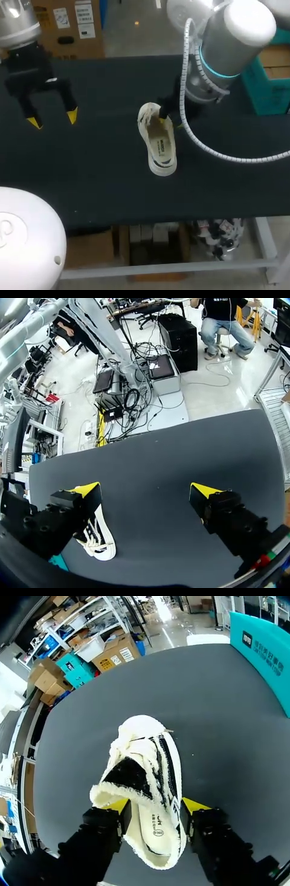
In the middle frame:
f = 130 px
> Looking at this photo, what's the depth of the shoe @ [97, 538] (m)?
0.264 metres.
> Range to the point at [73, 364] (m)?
2.171 metres.
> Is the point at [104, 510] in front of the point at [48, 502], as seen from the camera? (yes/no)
Yes.
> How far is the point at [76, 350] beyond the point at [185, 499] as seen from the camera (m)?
2.173 metres.
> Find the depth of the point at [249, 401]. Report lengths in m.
0.943 metres.
